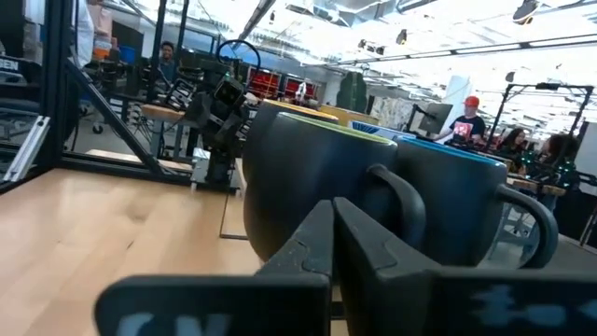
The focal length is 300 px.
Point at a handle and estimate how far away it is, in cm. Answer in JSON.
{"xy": [411, 201], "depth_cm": 13.5}
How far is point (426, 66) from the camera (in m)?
5.122
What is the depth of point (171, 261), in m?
0.432
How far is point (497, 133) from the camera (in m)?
3.694
